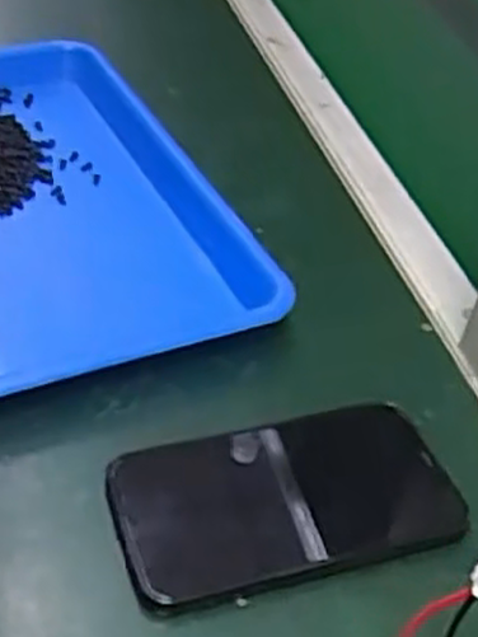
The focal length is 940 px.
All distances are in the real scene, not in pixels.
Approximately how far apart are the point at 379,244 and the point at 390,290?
3.9 centimetres

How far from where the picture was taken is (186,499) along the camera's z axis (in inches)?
17.34

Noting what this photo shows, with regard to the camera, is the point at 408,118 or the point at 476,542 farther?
the point at 408,118

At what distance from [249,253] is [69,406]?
0.142m

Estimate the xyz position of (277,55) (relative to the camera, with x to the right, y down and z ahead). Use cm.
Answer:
(3.4, -22.4, 79.0)

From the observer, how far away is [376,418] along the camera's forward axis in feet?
1.610

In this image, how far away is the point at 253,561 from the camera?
426 mm

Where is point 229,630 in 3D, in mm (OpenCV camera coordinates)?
(-5, 128, 408)

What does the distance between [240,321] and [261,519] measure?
4.57 inches

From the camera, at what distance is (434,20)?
100.1cm

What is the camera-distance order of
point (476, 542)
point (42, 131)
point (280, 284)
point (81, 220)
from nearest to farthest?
point (476, 542) < point (280, 284) < point (81, 220) < point (42, 131)

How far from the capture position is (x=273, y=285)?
1.721 ft

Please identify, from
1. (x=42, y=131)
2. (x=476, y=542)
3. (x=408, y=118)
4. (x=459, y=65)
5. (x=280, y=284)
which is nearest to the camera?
(x=476, y=542)

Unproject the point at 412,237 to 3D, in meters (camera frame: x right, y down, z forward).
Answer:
(0.114, -0.054, 0.628)

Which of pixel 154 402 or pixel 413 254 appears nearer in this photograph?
pixel 154 402

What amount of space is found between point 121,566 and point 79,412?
0.092m

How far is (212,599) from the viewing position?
1.358ft

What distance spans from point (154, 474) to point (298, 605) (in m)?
0.087

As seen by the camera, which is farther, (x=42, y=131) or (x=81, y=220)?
(x=42, y=131)

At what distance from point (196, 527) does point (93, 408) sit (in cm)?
8.9

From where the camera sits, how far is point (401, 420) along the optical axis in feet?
1.618

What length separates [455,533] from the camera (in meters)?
0.451

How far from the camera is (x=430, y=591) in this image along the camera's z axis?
17.03 inches
